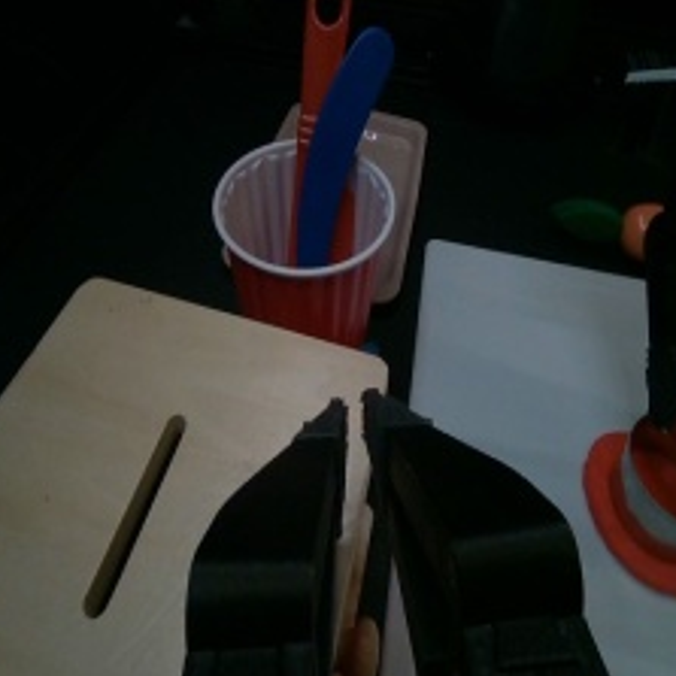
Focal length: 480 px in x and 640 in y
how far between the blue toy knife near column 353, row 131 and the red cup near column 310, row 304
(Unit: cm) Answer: 8.6
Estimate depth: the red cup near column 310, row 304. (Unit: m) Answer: 0.234
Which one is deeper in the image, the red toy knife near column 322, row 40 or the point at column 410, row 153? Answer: point at column 410, row 153
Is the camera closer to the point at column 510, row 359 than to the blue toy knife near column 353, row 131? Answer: nope
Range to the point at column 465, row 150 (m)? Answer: 0.461
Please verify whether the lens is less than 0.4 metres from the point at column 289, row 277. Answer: yep
